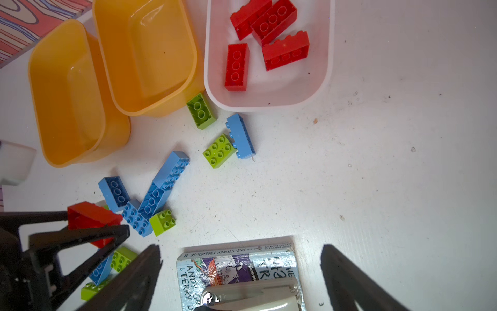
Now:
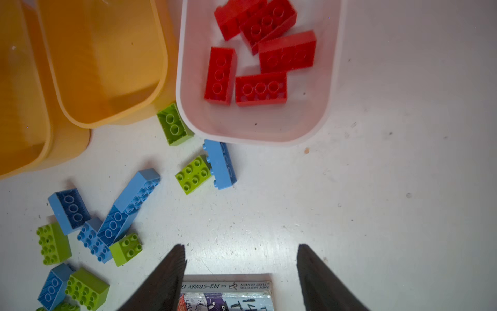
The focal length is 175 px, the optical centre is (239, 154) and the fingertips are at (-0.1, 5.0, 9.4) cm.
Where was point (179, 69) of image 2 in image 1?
[206, 59]
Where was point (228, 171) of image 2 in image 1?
[248, 143]
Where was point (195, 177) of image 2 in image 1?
[220, 151]
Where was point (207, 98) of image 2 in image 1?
[227, 85]
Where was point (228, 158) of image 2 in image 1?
[247, 134]
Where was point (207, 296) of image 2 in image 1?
[235, 258]
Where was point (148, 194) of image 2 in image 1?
[180, 173]
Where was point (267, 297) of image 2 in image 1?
[289, 253]
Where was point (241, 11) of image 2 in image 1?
[251, 13]
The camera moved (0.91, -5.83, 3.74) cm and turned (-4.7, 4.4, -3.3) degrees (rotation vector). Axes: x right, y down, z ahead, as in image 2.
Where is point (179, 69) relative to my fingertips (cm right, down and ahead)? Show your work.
Match in image 1: (206, 59)
Lens distortion: small, but non-square pixels can throw off triangulation
Estimated depth ≈ 19.2 cm
Right of the camera ≈ -6.5 cm
Down from the camera ≈ -8.7 cm
From the fingertips = (right, down, depth) − fingertips = (-6.5, -8.7, 19.2) − (-0.1, 5.0, 9.4) = (-6.4, -13.7, 9.8) cm
Would the fingertips close on that exact spot? no
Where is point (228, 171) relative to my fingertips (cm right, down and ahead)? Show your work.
Match in image 1: (248, 143)
Lens distortion: small
With the camera's turn undone = (248, 143) rotated by (4.7, -4.4, 3.3) degrees = (236, 129)
Disparity in y = 129 − 171 = -42 px
Pixels from centre = 129 − 154 = -25 px
Depth = (focal length × move down − pixels from centre × move ahead) / disparity = (175 × (-5.83) − (-25) × 3.74) / (-42) = (-1020.25 − (-93.5)) / (-42) = -926.75 / (-42) = 22.1 cm
Right of the camera ≈ -1.3 cm
Down from the camera ≈ 2.0 cm
From the fingertips = (right, down, depth) − fingertips = (-1.3, 2.0, 22.1) − (-0.1, 5.0, 9.4) = (-1.2, -3.0, 12.7) cm
Would the fingertips close on that exact spot? no
